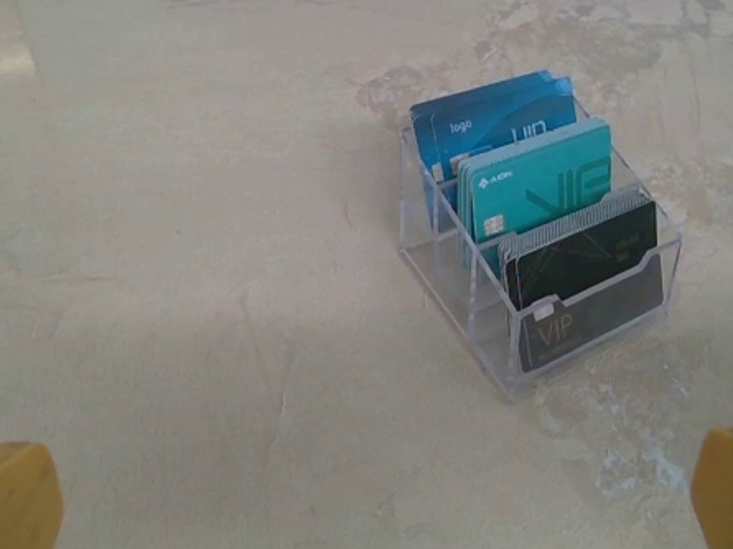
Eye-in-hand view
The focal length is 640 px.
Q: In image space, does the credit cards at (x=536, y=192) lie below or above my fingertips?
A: The credit cards at (x=536, y=192) appears above the fingertips in the image.
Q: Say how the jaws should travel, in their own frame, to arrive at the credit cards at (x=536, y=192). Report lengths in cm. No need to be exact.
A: You'd move 8cm to the right, 4cm down and 21cm forward.
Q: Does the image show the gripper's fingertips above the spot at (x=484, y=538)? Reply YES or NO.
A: YES.
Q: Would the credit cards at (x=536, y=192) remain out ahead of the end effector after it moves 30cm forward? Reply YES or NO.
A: NO
